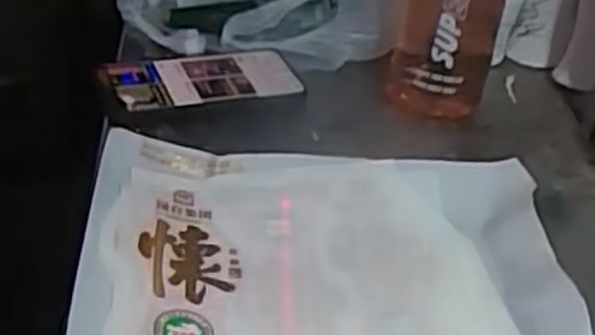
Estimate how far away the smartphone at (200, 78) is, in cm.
68.2
